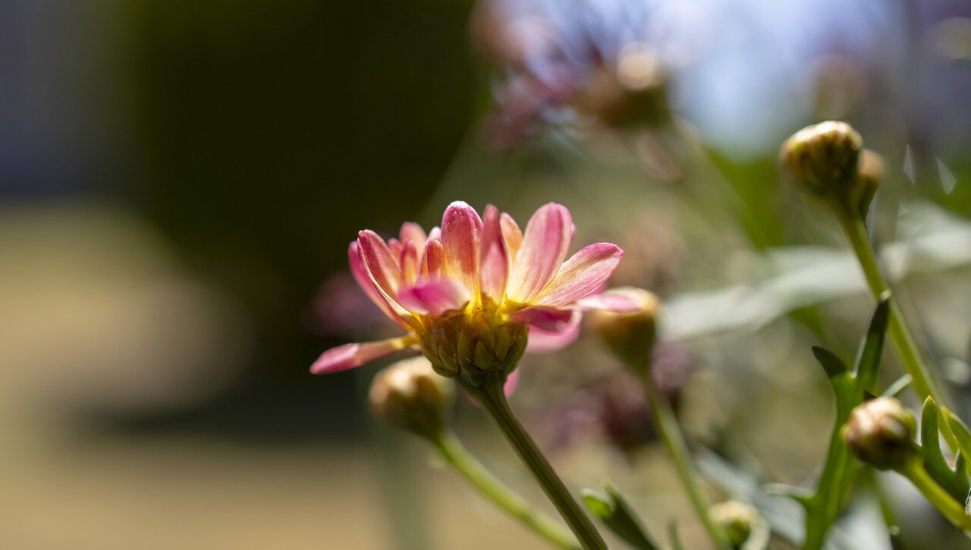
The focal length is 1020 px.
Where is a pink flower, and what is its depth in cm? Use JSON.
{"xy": [479, 290], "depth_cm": 11.2}
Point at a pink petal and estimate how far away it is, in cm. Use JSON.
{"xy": [358, 353], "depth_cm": 11.5}
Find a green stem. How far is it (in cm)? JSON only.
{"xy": [895, 317], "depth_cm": 11.5}
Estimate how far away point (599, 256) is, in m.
0.107
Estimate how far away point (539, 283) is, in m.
0.110
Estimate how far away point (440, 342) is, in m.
0.112
